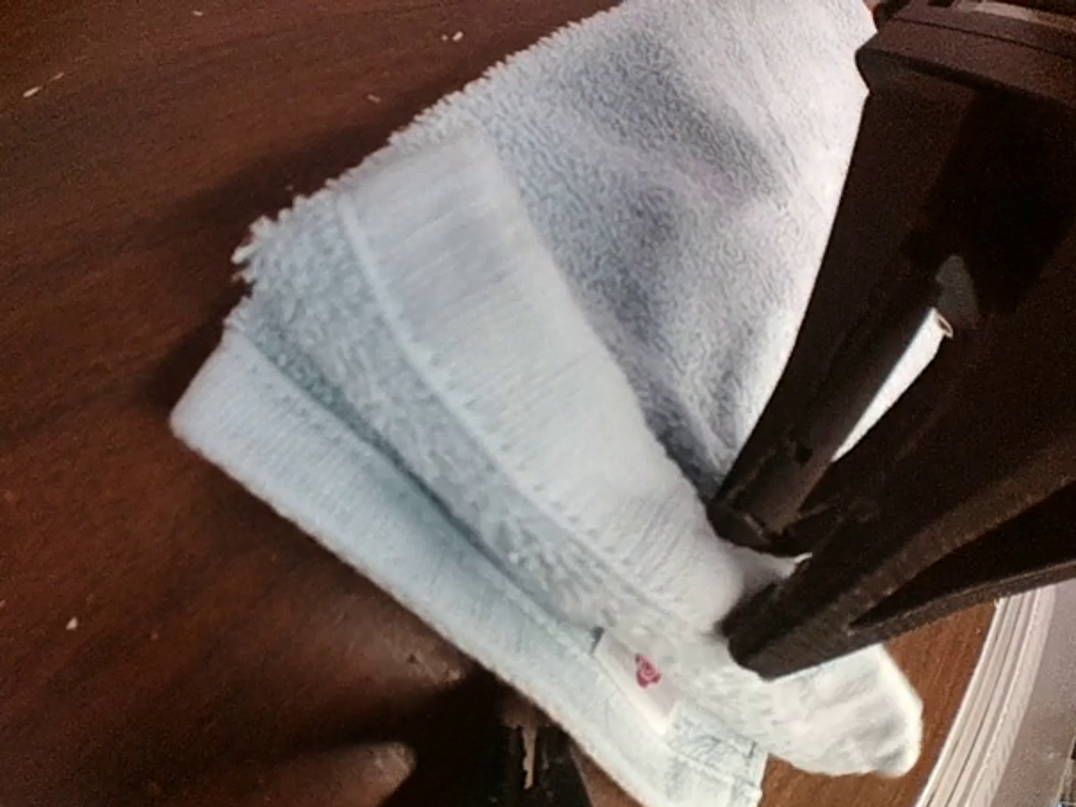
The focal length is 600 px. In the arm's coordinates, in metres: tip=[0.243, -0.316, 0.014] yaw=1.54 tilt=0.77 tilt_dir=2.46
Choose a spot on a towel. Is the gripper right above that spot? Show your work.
Towel: pixel (496, 366)
Where the gripper would land: (505, 743)
Gap right in the image ≈ -0.017 m
Gap up in the image ≈ 0.060 m
Image right, in the arm's axes = (cos(yaw), sin(yaw)) = (cos(1.54), sin(1.54)) = (0.031, 1.000)
Image up, in the arm's axes = (-sin(yaw), cos(yaw)) = (-1.000, 0.031)
Move = gap right × image right + gap up × image up = -0.017 × (0.031, 1.000) + 0.060 × (-1.000, 0.031) = (-0.061, -0.015) m
Target = tip + move = (0.243, -0.316) + (-0.061, -0.015) = (0.182, -0.331) m
Distance to move = √((-0.061)² + (-0.015)²) = 0.063 m
Lined up (within 0.02 m)? 0.063 ≥ 0.02, so no
